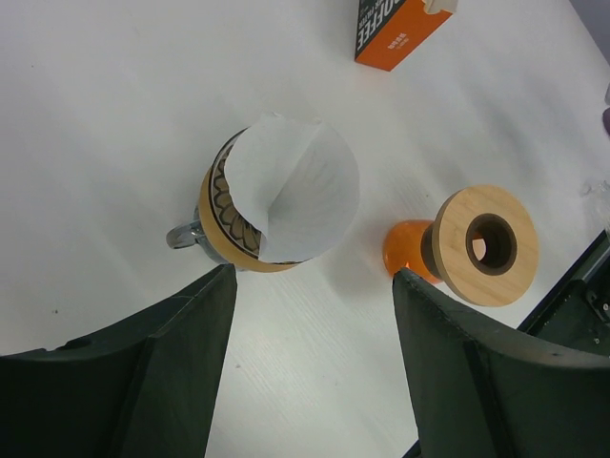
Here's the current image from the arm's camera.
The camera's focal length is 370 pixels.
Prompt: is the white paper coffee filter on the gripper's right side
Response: nope

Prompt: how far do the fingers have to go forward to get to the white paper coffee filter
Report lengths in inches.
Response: roughly 6.3 inches

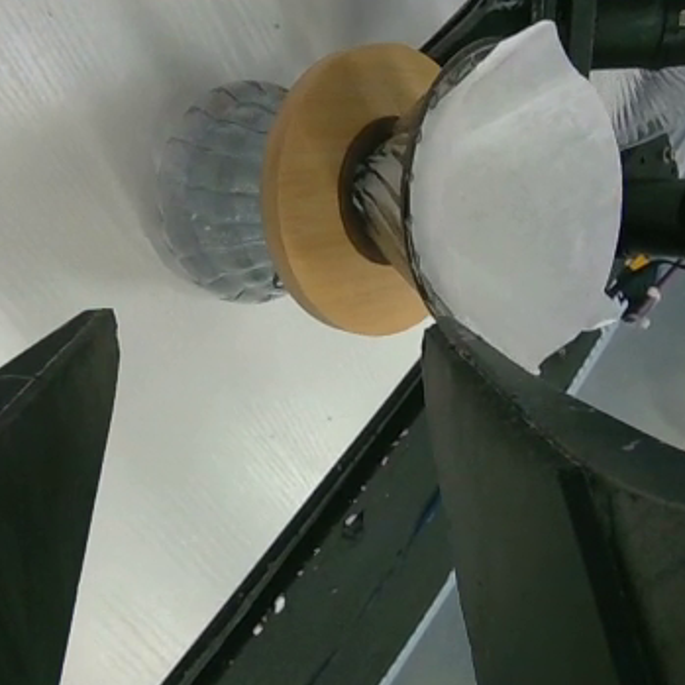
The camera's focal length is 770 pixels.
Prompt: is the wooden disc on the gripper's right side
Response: yep

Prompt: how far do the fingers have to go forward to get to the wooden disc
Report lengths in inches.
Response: roughly 6.1 inches

